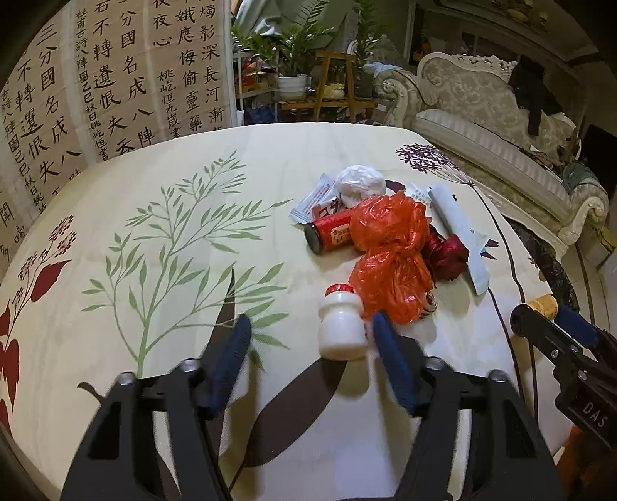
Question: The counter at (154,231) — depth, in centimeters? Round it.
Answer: ~18 cm

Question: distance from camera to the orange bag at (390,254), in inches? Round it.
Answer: ~5 in

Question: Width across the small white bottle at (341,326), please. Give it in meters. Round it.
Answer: ~0.02 m

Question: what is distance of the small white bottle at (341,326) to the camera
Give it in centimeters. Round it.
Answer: ~11 cm

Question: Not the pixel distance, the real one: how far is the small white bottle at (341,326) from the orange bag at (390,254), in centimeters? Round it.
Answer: ~5 cm

